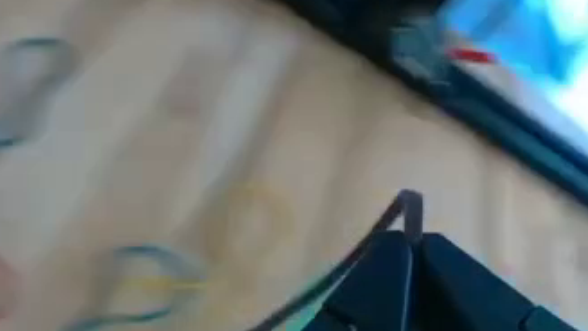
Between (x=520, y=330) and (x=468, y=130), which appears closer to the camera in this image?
(x=520, y=330)

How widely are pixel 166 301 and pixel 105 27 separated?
0.20 m

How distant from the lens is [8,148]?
0.33 m

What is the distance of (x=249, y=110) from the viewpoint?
17.07 inches

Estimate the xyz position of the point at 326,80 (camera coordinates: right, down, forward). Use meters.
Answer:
(0.029, -0.073, 0.505)

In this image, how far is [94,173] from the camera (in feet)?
1.12

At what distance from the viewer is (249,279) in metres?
0.35

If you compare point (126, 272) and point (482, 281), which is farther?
point (126, 272)

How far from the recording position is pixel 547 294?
48.1 centimetres

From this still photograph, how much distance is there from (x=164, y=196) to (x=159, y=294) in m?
0.06

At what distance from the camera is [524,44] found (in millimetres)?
3199

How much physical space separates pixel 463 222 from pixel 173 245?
255mm

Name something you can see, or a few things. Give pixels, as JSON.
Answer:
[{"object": "thin dark band", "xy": [313, 292]}]

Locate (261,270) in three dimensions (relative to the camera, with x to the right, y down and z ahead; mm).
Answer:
(-18, 63, 357)

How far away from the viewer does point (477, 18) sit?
308.0 centimetres

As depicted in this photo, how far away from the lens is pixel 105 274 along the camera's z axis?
0.31m

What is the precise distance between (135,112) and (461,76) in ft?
1.14

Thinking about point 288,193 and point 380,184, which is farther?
point 380,184
